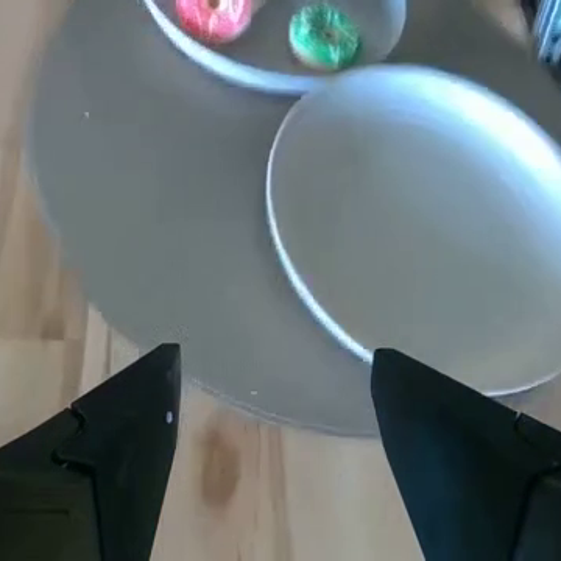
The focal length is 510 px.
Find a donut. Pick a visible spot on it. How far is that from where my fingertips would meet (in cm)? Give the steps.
Where the fingertips would meet: at (289, 373), depth ≈ 11.0 cm
Donut: at (323, 30), depth ≈ 34.3 cm
Forward = object depth - fingertip depth = 34.3 - 11.0 = 23.3 cm
Right of the fingertips ≈ 4.5 cm
Down from the fingertips ≈ -19.3 cm
Total distance = √(forward² + right² + down²) = √(23.3² + 4.5² + (-19.3)²) = 30.6 cm
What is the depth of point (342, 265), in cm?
28.2
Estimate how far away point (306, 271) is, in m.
0.265
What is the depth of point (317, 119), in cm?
30.1
